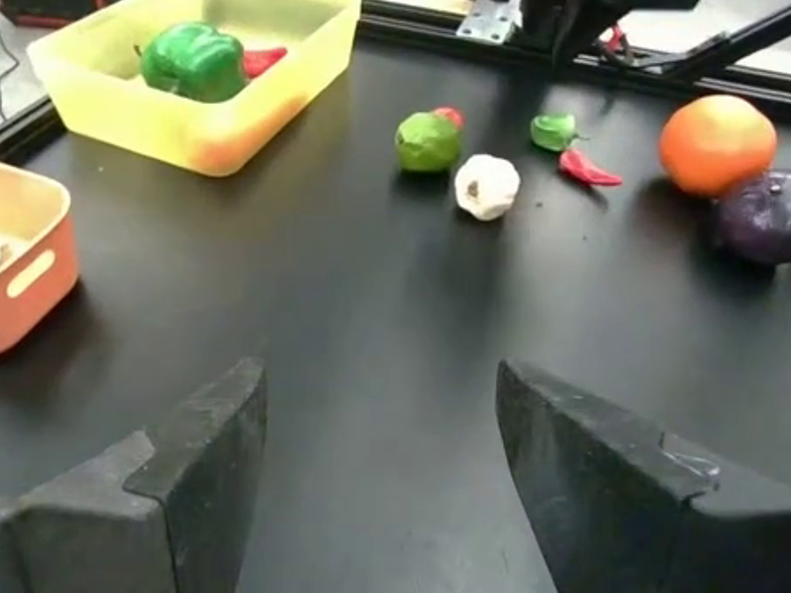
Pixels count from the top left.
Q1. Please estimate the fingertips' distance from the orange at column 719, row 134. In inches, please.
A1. approx. 16.2 in

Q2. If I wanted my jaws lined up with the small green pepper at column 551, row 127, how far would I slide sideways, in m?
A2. 0.169 m right

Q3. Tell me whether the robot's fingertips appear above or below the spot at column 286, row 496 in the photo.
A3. above

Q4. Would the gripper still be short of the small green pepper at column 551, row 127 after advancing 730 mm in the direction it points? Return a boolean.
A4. false

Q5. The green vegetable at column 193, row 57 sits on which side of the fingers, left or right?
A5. left

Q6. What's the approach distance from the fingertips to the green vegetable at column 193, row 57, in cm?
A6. approx. 37.5 cm

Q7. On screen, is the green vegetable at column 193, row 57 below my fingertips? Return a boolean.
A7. false

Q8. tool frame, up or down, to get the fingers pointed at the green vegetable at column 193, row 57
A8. up

